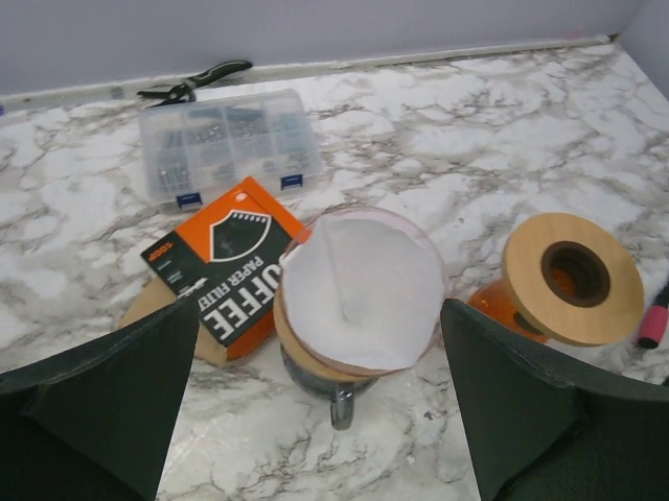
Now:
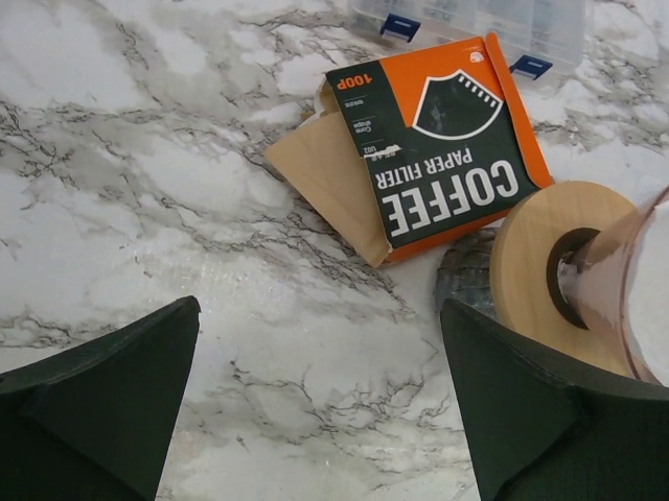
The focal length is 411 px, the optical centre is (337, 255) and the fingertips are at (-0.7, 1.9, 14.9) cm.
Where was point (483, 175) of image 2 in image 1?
[275, 268]
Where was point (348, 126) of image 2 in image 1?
[165, 281]
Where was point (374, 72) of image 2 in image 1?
[173, 238]
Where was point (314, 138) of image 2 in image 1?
[150, 298]
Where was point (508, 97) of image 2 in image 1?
[272, 211]
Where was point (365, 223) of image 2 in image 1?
[206, 338]
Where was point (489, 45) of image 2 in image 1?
[247, 185]
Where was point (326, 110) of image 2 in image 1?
[158, 274]
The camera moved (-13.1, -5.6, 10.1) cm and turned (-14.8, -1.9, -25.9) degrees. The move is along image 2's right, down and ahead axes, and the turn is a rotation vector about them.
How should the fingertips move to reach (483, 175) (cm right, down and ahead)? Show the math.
In image 1: (275, 268)
Lens distortion: small
With the camera's turn undone = (275, 268) rotated by (14.8, 1.9, 25.9) degrees = (311, 137)
Parallax in x = 311 − 483 = -172 px
Pixels from centre = 311 − 337 = -26 px
Depth = (focal length × move right − pixels from centre × move ahead) / parallax = (411 × (-13.1) − (-26) × 10.1) / (-172) = (-5384.1 − (-262.6)) / (-172) = -5121.5 / (-172) = 29.8 cm
Right of the camera = (x − centre x) × depth / focal length = (483 − 337) × 29.8 / 411 = 10.6 cm
Down from the camera = (y − centre y) × depth / focal length = (175 − 255) × 29.8 / 411 = -5.8 cm
Offset = (right, down, depth) − fingertips = (10.6, -5.8, 29.8) − (-0.7, 1.9, 14.9) = (11.3, -7.7, 14.9) cm
Between the fingers? no
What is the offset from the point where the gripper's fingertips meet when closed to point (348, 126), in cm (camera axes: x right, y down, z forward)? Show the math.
In image 1: (165, 281)
Lens distortion: small
With the camera's turn undone = (165, 281) rotated by (14.8, 1.9, 25.9) degrees = (204, 100)
Parallax in x = 204 − 348 = -144 px
Pixels from centre = 204 − 337 = -133 px
Depth = (focal length × move right − pixels from centre × move ahead) / parallax = (411 × (-13.1) − (-133) × 10.1) / (-144) = (-5384.1 − (-1343.3)) / (-144) = -4040.8 / (-144) = 28.1 cm
Right of the camera = (x − centre x) × depth / focal length = (348 − 337) × 28.1 / 411 = 0.8 cm
Down from the camera = (y − centre y) × depth / focal length = (126 − 255) × 28.1 / 411 = -8.8 cm
Offset = (right, down, depth) − fingertips = (0.8, -8.8, 28.1) − (-0.7, 1.9, 14.9) = (1.5, -10.7, 13.2) cm
Between the fingers? no
